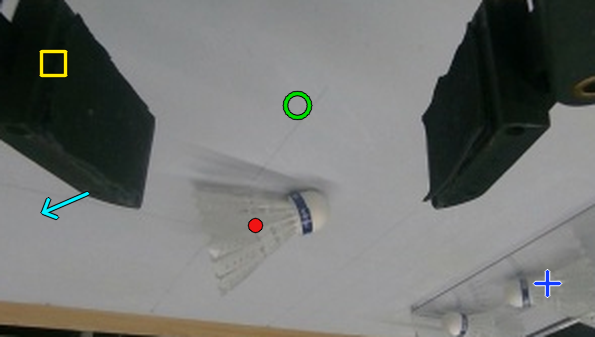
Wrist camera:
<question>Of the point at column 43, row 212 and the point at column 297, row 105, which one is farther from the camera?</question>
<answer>the point at column 43, row 212</answer>
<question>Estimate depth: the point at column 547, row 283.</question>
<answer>33.3 cm</answer>
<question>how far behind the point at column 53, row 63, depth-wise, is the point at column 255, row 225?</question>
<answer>16.6 cm</answer>
